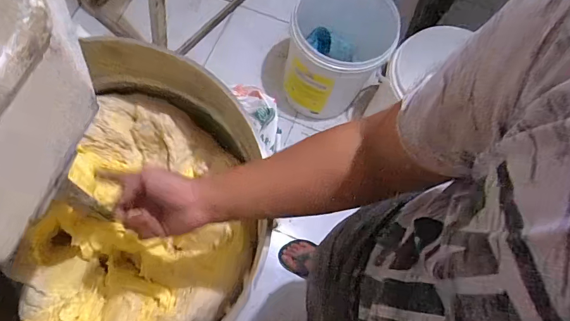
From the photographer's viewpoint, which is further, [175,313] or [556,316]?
[175,313]

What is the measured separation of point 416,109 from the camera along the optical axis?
11.46 inches

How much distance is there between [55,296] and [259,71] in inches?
48.37

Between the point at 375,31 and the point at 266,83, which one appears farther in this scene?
the point at 266,83

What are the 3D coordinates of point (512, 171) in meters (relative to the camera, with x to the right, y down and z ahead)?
(0.116, 0.007, 0.215)

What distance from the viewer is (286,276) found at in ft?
4.000

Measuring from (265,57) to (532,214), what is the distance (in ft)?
4.732

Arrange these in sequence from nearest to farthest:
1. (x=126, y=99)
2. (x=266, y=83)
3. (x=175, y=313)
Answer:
1. (x=175, y=313)
2. (x=126, y=99)
3. (x=266, y=83)

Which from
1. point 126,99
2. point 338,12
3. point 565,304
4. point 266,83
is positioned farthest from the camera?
point 266,83

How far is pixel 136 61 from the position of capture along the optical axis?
552 mm

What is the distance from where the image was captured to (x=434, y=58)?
1138mm

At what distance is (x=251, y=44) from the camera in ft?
5.139

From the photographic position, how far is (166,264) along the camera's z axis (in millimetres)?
588

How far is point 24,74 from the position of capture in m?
0.248

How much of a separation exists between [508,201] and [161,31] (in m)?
1.227

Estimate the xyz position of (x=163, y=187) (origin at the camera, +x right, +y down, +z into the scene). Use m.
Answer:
(-0.134, 0.029, 0.396)

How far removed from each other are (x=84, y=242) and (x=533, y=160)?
56.5cm

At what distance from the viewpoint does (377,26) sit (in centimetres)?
135.1

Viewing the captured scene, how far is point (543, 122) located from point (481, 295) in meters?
0.099

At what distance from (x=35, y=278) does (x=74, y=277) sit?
2.20 inches

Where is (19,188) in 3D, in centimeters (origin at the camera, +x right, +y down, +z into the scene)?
(-24.4, 2.5, 31.5)

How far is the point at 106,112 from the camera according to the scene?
610 mm

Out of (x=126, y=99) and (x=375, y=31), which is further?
(x=375, y=31)
